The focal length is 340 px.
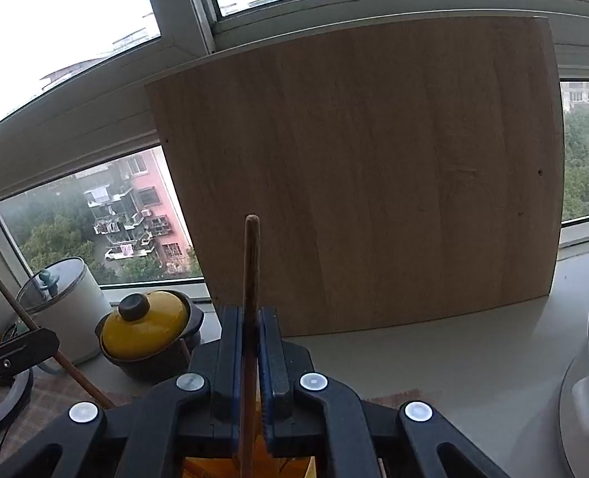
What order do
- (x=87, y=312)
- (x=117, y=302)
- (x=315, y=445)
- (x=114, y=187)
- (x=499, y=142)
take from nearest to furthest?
(x=315, y=445), (x=499, y=142), (x=87, y=312), (x=114, y=187), (x=117, y=302)

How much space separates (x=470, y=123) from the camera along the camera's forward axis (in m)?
0.363

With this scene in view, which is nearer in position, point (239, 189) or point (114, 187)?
point (239, 189)

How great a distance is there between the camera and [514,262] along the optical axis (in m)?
0.433

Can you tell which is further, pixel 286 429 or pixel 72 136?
pixel 72 136

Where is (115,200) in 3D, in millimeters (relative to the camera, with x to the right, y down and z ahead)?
(-345, -73, 595)

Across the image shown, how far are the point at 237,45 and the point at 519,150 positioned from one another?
0.401 meters

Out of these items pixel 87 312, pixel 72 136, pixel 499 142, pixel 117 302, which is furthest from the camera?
pixel 117 302

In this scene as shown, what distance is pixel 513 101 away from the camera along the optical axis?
1.123 ft

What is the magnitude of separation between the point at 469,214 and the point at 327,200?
0.194 metres

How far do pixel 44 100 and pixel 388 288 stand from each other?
0.619m

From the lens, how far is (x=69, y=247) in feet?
2.179

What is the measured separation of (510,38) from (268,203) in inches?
15.34

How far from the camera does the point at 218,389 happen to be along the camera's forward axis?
0.078 metres

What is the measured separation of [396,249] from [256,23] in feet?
1.180

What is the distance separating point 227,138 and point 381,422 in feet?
1.263

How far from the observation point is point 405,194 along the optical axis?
0.411 metres

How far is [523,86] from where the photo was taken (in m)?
0.332

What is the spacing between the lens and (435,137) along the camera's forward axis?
0.377m

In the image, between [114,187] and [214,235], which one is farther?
[114,187]

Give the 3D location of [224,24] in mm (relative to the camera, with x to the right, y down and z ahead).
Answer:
(-87, -297, 398)

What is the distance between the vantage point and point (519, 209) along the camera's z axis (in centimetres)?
40.0

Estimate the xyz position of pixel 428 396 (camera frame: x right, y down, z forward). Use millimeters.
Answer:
(176, 199, 380)
